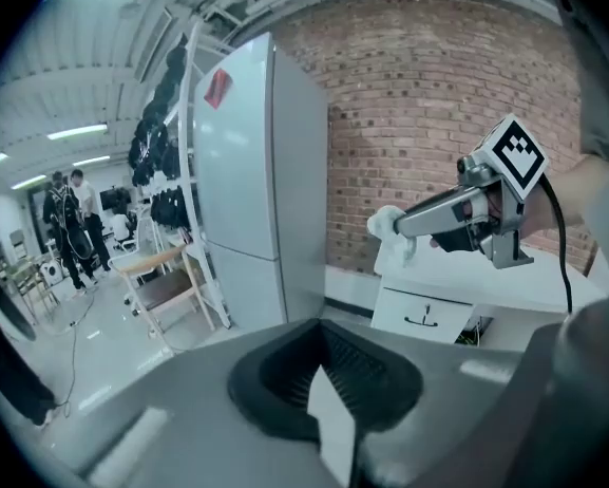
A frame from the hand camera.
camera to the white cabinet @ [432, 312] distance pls 39.3 cm.
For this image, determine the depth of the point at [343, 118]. 79.8 cm.
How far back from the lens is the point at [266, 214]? 54.5 cm.
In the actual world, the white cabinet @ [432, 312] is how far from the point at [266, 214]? 63.8 cm.
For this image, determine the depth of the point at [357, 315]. 115.3 cm.
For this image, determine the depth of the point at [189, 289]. 86.7 cm.
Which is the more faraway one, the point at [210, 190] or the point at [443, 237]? The point at [210, 190].
